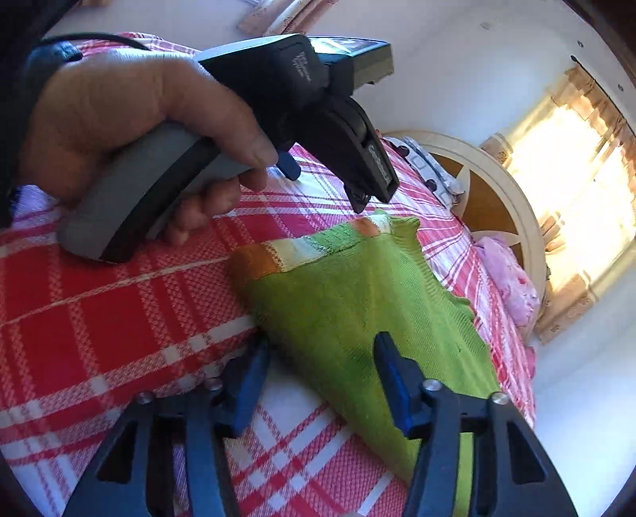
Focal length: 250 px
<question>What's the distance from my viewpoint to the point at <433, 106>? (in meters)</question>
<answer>1.443 m</answer>
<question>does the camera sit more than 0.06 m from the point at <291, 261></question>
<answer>Yes</answer>
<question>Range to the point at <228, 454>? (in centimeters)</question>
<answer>6.5 cm</answer>
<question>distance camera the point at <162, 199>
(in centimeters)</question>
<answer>8.7 cm</answer>
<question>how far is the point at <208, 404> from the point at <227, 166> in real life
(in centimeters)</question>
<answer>10.3 cm</answer>
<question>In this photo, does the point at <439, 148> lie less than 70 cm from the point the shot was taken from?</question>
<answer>No</answer>
